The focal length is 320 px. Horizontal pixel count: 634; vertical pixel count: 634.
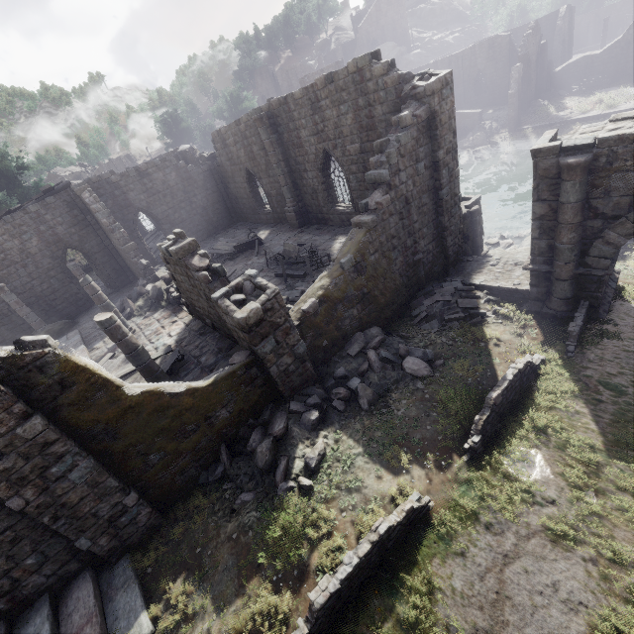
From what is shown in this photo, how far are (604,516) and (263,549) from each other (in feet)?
22.0

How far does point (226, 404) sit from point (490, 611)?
689 cm

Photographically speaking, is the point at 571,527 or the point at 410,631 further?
the point at 571,527

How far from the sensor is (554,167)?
8.84 meters

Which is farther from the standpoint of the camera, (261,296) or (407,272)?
(407,272)

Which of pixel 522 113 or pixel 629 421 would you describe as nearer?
pixel 629 421

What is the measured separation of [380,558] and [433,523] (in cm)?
128

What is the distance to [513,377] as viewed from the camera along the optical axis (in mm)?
7992

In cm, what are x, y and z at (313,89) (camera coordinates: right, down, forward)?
(-16, -1033, 1441)

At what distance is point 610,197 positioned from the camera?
8.45 metres

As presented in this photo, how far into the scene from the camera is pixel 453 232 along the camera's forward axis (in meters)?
13.9

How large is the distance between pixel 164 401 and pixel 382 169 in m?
9.76

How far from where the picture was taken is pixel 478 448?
7.25m

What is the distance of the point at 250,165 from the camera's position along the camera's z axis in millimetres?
21609

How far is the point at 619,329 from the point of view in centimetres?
965

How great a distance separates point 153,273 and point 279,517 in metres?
17.1

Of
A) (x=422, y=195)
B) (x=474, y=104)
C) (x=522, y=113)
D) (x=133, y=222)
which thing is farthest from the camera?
(x=474, y=104)

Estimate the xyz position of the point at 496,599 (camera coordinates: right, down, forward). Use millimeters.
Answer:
(2933, 4614, 5172)

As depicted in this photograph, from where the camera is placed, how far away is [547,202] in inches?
372

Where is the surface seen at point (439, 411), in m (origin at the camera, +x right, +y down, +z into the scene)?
(3.33, 2.58, 8.63)

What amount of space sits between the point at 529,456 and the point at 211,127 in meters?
84.7

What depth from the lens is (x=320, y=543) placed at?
676 cm

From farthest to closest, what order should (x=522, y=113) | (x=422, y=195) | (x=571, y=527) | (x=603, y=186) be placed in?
(x=522, y=113), (x=422, y=195), (x=603, y=186), (x=571, y=527)
